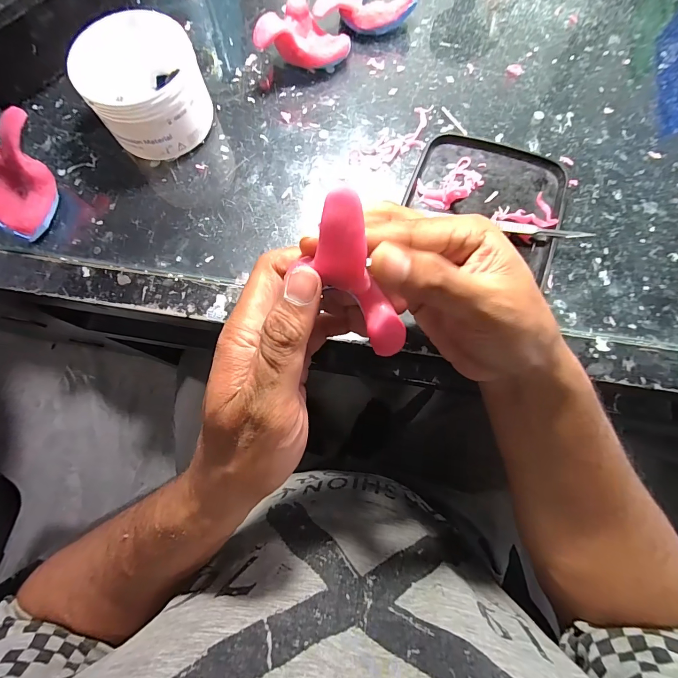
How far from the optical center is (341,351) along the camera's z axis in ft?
1.337

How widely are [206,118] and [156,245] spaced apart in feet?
0.400

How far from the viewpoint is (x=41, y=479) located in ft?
3.189

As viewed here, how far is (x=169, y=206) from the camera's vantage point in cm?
30.0

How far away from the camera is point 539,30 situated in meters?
0.348

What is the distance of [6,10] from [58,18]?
4.8cm

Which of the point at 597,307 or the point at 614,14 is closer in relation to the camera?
the point at 597,307

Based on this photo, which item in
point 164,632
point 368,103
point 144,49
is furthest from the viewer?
point 368,103

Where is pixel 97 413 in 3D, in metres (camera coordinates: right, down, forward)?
(-0.694, 0.213, 1.028)

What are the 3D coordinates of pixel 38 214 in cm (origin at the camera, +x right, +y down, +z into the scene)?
(-23.8, -9.9, 27.8)

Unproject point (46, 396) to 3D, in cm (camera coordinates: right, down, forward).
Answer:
(-86.1, 16.8, 104.9)

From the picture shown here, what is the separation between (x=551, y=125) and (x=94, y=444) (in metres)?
1.224

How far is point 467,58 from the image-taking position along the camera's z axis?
33.8cm

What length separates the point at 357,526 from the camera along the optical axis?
0.942 feet

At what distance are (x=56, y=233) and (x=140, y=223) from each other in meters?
0.073

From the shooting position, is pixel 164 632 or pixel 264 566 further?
pixel 264 566

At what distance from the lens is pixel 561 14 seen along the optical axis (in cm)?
35.2

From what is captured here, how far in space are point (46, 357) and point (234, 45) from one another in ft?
3.644

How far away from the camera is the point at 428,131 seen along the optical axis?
1.040 ft

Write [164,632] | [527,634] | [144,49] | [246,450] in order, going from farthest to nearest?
[144,49]
[527,634]
[164,632]
[246,450]

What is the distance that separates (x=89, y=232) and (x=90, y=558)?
0.246m

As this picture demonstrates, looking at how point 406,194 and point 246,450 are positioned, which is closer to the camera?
point 246,450

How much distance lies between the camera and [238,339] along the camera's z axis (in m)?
0.166
